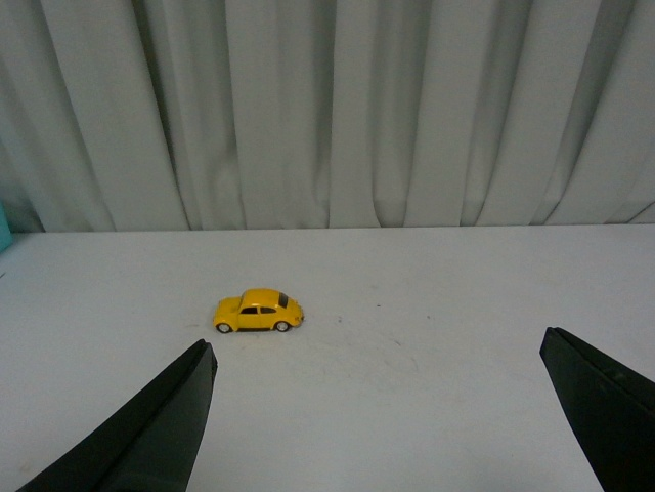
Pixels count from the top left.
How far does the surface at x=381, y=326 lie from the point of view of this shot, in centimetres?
It's roughly 48.7 centimetres from the lens.
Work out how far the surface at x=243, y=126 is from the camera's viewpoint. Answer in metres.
0.565 metres, roughly.
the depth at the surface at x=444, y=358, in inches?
About 17.3 inches.
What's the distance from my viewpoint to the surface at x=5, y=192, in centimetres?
Around 63.6 centimetres.
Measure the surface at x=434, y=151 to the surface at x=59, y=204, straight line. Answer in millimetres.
They're about 585 millimetres apart.
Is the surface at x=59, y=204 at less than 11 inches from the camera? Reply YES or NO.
NO.
